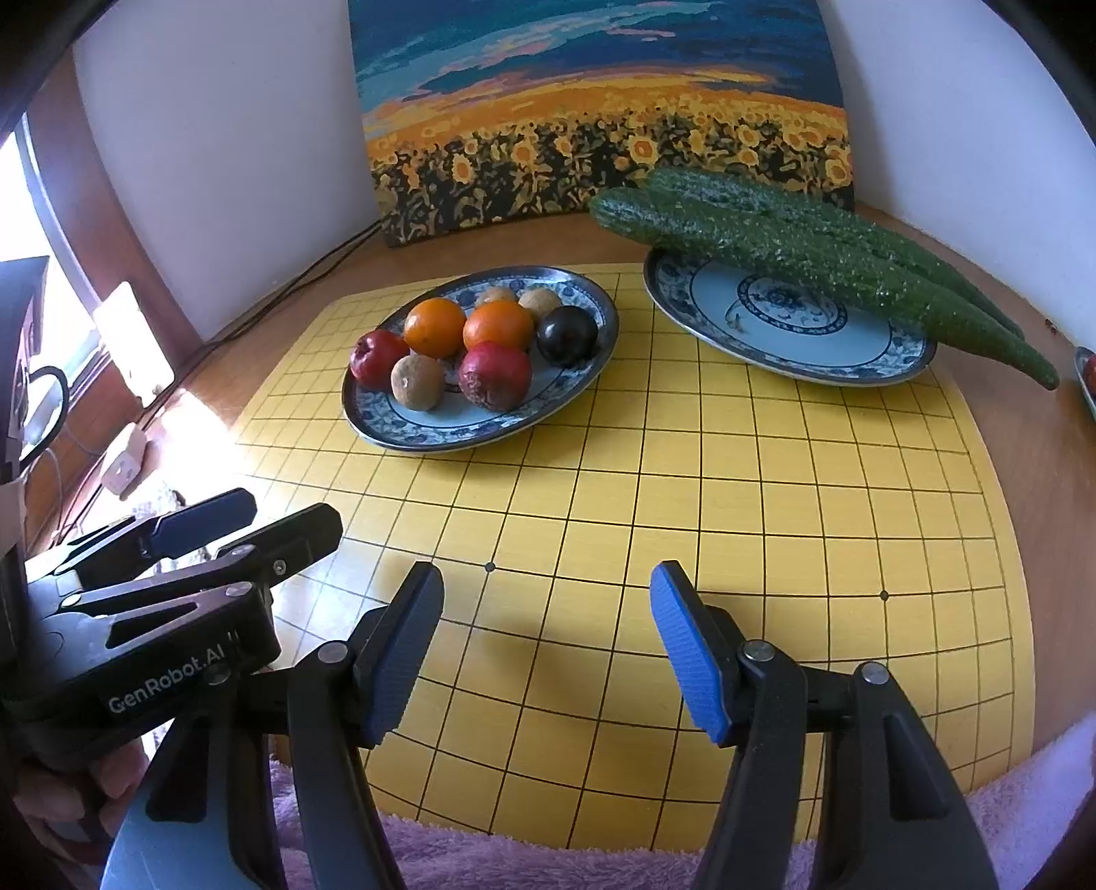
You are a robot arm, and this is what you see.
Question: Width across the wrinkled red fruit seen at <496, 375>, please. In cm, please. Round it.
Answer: About 3 centimetres.

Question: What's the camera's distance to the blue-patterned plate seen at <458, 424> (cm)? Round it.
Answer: About 19 centimetres.

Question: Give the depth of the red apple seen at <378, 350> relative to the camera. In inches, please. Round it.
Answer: About 7 inches.

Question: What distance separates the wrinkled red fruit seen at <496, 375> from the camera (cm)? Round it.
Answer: About 17 centimetres.

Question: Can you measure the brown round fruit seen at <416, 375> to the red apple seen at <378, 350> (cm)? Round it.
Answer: About 3 centimetres.

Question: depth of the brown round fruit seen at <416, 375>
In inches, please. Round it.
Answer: About 7 inches.

